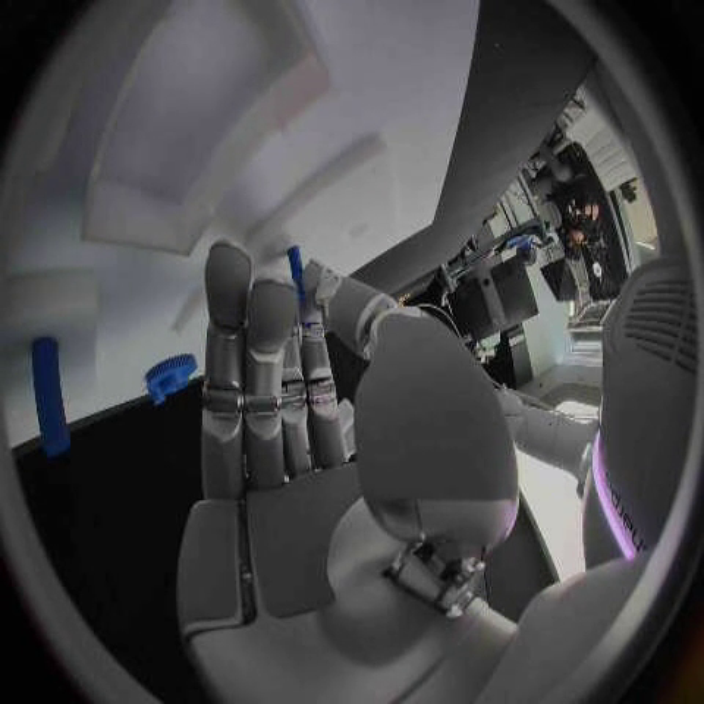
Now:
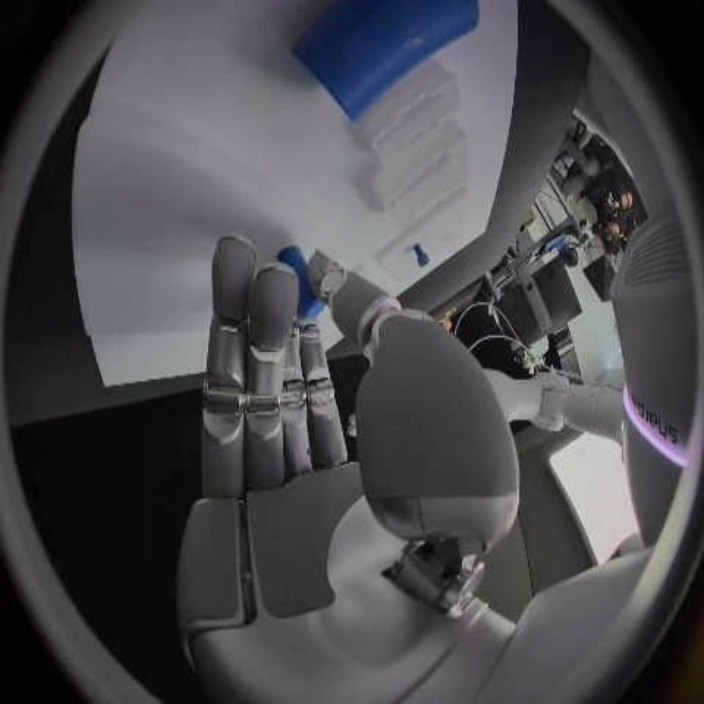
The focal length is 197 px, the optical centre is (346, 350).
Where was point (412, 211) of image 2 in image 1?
[247, 195]
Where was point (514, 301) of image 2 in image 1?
[467, 294]
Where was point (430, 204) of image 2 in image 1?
[289, 173]
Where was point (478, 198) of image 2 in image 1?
[417, 166]
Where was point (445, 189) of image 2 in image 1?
[318, 137]
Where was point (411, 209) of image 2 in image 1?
[237, 190]
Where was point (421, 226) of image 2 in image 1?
[290, 217]
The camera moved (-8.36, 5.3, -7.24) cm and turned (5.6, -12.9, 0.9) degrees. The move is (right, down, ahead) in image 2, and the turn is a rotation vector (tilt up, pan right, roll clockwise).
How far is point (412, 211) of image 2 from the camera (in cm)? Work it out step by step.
Match in image 1: (247, 195)
Lens distortion: too large to triangulate
Depth by eye ≈ 15.1 cm
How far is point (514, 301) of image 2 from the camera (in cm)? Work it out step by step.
Match in image 1: (467, 294)
Lens distortion: too large to triangulate
Depth by eye ≈ 92.7 cm
